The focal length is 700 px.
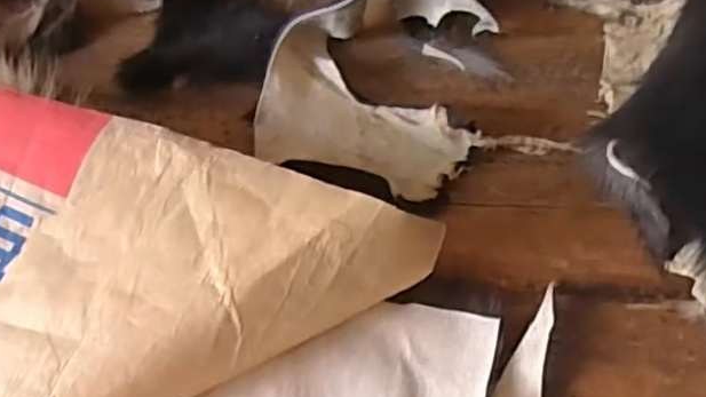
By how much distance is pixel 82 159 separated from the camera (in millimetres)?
377

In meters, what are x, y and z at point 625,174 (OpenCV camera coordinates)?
(0.144, -0.013, 0.364)

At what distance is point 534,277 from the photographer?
1.240 feet

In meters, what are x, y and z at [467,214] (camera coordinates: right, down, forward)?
(0.066, 0.009, 0.399)

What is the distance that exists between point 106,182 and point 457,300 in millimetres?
195

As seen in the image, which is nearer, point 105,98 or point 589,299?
point 589,299

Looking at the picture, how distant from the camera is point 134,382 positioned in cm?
32.2

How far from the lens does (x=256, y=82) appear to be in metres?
0.448

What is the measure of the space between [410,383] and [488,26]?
230 mm

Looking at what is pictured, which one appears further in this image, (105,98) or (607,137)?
(105,98)

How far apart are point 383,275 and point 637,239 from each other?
0.150m

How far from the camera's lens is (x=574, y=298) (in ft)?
1.204

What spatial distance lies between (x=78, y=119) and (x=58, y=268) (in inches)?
3.35

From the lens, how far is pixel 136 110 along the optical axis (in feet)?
1.494

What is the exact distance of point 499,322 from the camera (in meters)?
0.355

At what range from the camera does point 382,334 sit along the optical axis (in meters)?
0.362

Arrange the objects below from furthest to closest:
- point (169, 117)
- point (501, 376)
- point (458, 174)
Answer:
1. point (169, 117)
2. point (458, 174)
3. point (501, 376)

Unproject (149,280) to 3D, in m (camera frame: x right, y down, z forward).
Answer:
(-0.097, 0.039, 0.335)

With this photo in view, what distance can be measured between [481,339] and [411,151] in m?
0.119

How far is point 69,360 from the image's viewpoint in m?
0.327

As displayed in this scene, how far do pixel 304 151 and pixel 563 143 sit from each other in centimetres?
15.5

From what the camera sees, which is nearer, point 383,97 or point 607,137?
point 607,137

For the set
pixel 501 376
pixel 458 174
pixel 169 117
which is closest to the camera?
pixel 501 376
